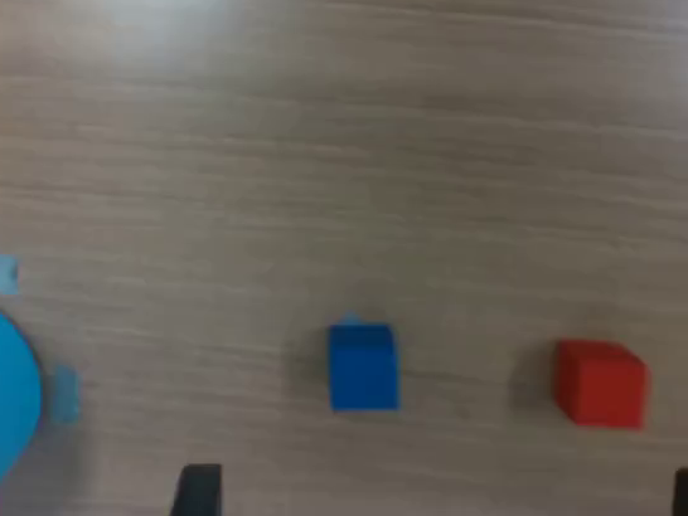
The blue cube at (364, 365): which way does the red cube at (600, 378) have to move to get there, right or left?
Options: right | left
left

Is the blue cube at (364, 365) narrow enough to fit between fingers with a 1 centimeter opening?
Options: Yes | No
No

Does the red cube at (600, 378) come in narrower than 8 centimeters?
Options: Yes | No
Yes

